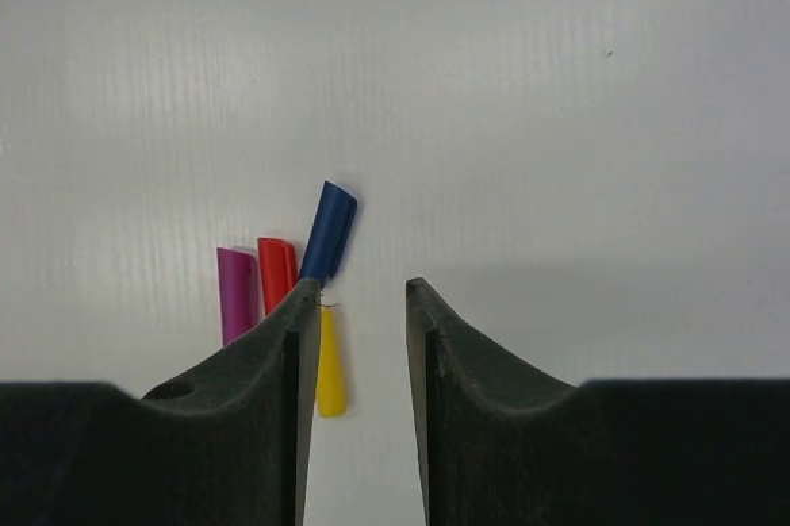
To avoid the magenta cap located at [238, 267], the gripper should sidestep right.
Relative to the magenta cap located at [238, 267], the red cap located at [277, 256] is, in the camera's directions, 1.6 cm right, 0.4 cm up and 0.3 cm back.
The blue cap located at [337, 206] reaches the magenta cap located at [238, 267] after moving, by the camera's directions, 3.9 cm left, 2.4 cm down and 0.7 cm forward.
